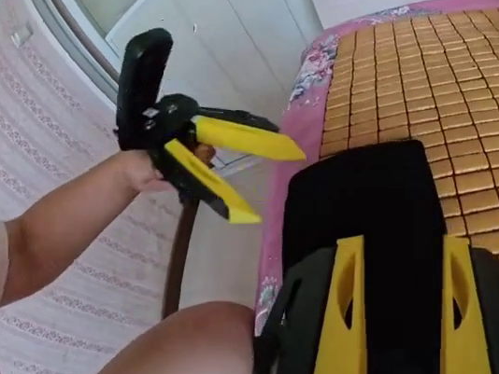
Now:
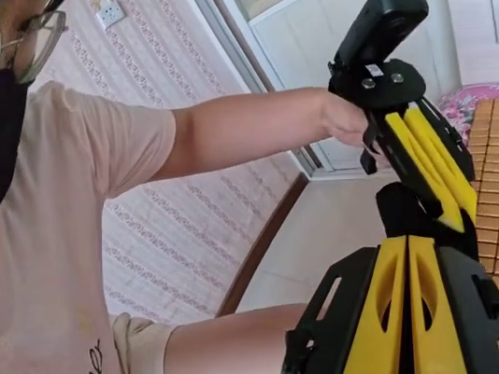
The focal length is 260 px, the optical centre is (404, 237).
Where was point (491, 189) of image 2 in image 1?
[362, 108]
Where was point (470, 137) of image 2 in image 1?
[334, 70]
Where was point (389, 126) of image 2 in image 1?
moved
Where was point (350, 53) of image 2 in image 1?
moved
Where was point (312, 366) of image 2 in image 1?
on the gripper
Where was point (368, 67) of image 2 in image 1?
moved
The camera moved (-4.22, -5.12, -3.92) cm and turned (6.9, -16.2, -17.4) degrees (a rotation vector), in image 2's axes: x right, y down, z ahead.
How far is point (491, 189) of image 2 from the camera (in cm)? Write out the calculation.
Same point in image 1: (362, 108)
Lens distortion: too large to triangulate
Depth by eye ≈ 34.1 cm
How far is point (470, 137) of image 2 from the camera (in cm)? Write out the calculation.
Same point in image 1: (334, 70)
Lens distortion: too large to triangulate
Depth by eye ≈ 41.2 cm
